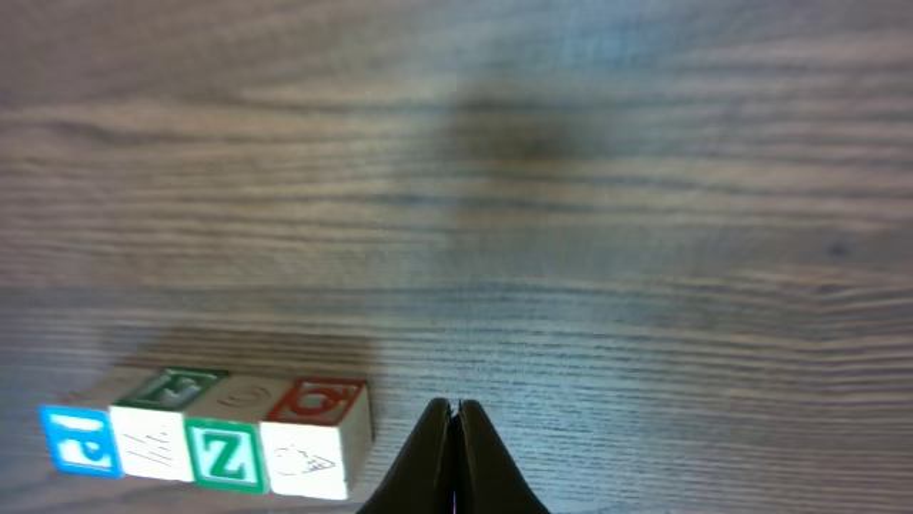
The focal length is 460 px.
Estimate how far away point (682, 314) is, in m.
0.157
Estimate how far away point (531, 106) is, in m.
0.147
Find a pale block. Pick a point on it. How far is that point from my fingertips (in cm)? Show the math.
Where the fingertips would meet: at (451, 425), depth ≈ 9.5 cm
Pale block: at (315, 429), depth ≈ 15.7 cm
Forward = object depth - fingertip depth = 15.7 - 9.5 = 6.2 cm
Right of the fingertips ≈ -4.6 cm
Down from the fingertips ≈ 2.4 cm
Straight-line distance = sqrt(forward^2 + right^2 + down^2) = sqrt(6.2^2 + (-4.6)^2 + 2.4^2) = 8.1 cm
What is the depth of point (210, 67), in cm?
16.0
